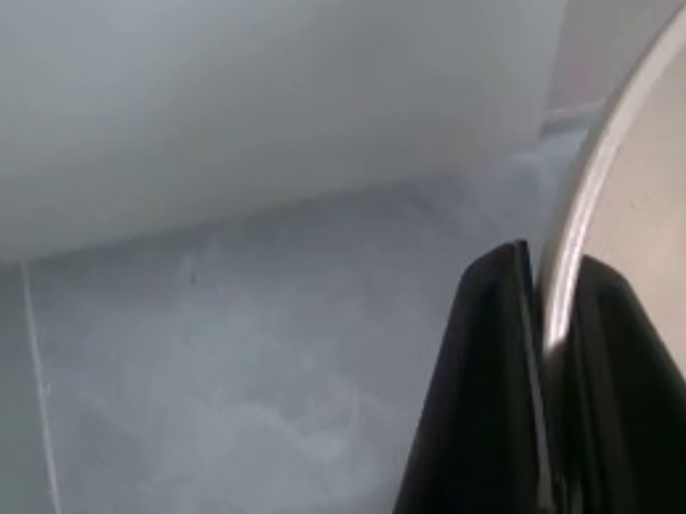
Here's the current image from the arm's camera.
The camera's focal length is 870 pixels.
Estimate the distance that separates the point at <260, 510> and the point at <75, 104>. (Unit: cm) 37.5
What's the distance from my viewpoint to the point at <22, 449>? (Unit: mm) 700
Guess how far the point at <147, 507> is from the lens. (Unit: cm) 71.7
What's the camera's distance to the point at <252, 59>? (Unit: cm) 45.6
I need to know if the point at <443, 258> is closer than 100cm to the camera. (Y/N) Y
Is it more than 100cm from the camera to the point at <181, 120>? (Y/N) N
